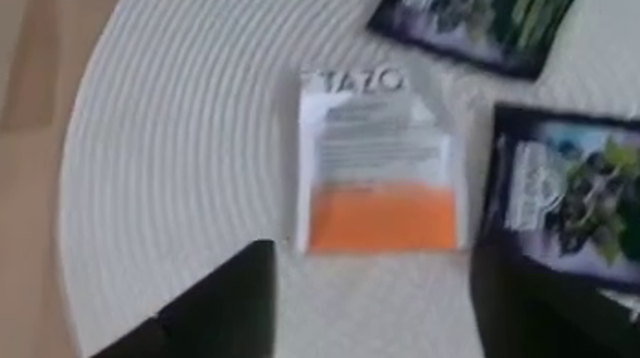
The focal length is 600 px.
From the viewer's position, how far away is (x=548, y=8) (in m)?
0.236

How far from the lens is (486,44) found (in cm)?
23.8

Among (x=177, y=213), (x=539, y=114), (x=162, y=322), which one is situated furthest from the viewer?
(x=177, y=213)

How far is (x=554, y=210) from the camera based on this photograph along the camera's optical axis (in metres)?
0.211

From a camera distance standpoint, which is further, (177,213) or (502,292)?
(177,213)

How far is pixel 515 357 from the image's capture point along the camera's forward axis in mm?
88

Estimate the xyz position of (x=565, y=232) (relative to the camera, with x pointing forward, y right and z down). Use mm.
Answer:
(208, 87, 19)

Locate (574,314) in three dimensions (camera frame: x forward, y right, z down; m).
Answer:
(0.073, 0.032, 0.017)

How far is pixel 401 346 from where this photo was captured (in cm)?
21.2

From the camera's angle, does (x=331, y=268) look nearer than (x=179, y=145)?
Yes

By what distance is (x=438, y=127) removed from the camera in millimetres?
232

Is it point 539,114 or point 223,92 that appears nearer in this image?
point 539,114

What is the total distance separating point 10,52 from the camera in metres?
0.301

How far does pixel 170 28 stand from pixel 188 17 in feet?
0.034

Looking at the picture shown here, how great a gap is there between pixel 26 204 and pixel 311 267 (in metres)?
0.138

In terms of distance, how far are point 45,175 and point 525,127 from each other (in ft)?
0.692

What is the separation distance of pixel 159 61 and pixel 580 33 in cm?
18.4

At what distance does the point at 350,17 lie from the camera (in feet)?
0.849

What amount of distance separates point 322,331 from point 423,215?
57mm

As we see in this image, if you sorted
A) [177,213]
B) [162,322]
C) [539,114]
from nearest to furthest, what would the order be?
1. [162,322]
2. [539,114]
3. [177,213]

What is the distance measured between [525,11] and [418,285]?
0.392 ft

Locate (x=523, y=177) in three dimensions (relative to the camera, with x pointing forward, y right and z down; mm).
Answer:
(217, 75, -1)

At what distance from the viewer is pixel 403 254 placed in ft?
0.727
